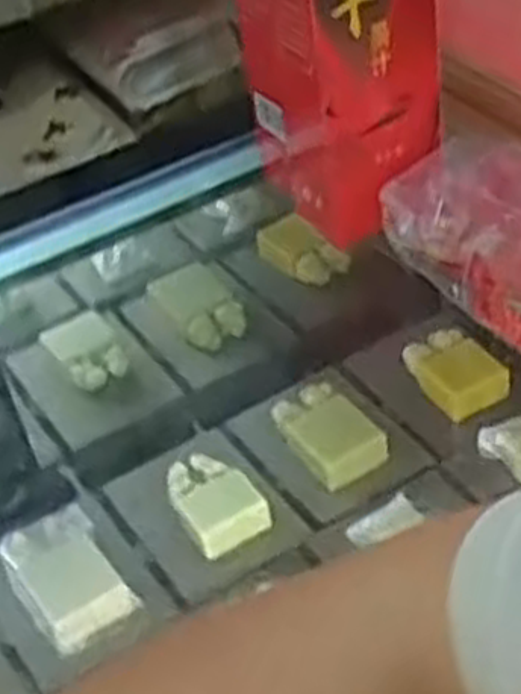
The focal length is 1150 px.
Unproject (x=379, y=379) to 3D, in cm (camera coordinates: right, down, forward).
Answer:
(9.4, 2.6, 90.3)

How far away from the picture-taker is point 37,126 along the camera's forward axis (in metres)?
1.319

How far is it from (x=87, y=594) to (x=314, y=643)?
49.3cm

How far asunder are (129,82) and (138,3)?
89 millimetres

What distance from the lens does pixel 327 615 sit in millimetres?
294

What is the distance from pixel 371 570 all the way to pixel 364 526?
47.6cm

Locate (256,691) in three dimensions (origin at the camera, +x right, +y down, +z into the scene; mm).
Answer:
(-1, 88, 290)

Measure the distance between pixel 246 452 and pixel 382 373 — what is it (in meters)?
0.125

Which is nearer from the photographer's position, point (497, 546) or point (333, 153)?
point (497, 546)

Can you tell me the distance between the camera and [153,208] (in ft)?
2.473

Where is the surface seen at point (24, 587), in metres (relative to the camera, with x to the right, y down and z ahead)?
(-0.155, 0.159, 0.770)

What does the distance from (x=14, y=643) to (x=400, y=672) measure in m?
0.528

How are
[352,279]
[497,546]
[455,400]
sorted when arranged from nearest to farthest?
[497,546], [455,400], [352,279]

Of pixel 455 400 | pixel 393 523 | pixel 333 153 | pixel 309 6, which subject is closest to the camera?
pixel 309 6

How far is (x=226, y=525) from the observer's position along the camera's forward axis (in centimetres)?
79.1

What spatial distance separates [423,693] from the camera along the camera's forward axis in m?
0.294

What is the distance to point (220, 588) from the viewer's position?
781mm

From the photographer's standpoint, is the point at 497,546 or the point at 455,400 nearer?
the point at 497,546

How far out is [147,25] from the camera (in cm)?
135.2

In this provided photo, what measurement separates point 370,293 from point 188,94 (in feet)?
1.641

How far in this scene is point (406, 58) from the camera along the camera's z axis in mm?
604

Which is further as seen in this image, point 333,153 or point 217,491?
point 217,491

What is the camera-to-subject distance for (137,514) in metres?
0.847
